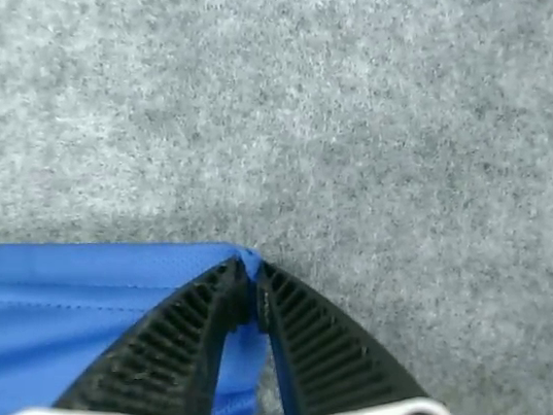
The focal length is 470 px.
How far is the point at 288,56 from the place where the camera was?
5.54 inches

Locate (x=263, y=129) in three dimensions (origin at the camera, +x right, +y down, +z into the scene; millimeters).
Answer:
(-4, -24, 141)

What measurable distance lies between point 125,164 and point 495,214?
0.114m

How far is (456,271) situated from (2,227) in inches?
5.39

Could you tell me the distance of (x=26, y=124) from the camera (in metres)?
0.138

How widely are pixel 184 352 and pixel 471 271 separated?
0.307ft

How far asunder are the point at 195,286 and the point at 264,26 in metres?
0.079

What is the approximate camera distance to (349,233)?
0.143 meters

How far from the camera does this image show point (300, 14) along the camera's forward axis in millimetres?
140

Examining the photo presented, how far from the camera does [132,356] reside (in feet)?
0.300

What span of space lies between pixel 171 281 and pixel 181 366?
4.3 centimetres

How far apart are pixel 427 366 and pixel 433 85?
0.282 ft

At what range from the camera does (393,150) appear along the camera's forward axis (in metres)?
0.143

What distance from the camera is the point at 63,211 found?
0.457ft

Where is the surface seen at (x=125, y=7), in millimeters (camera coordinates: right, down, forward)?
(-44, -58, 138)

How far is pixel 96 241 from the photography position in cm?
14.0

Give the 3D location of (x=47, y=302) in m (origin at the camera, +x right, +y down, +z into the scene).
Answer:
(-0.063, 0.026, 0.129)

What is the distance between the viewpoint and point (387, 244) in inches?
5.66
